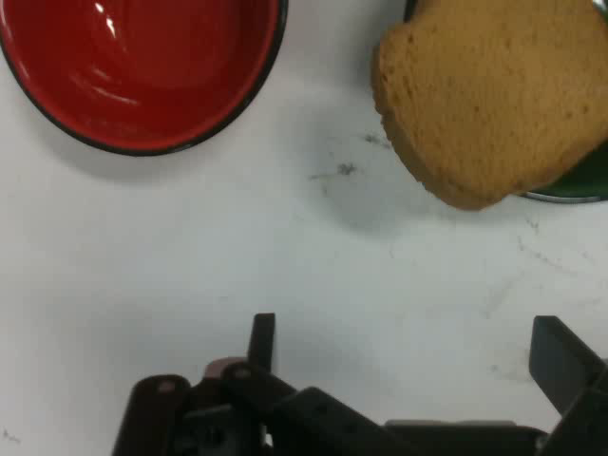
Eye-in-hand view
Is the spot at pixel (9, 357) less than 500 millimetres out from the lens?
yes

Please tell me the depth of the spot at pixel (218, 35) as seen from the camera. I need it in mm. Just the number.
318

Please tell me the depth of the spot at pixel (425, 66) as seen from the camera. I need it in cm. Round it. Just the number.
24

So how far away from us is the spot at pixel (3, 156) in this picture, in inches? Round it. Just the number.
13

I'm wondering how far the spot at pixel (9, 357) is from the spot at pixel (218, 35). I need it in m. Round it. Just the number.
0.24

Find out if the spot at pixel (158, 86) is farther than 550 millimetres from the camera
no

